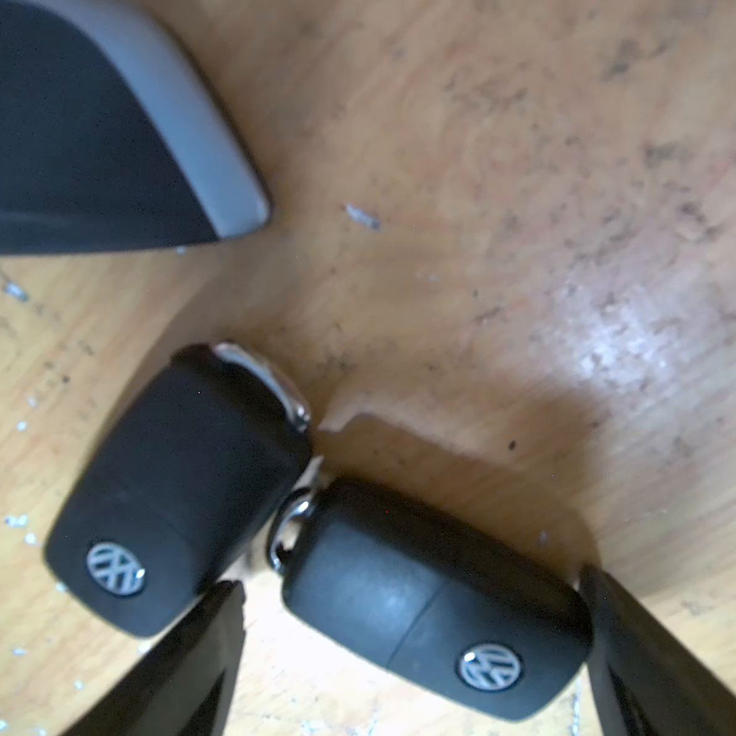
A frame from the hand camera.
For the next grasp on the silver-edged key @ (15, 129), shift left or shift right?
Left
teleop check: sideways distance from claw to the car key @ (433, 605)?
0.006m right
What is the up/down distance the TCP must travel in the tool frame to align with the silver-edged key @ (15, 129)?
0.090m up
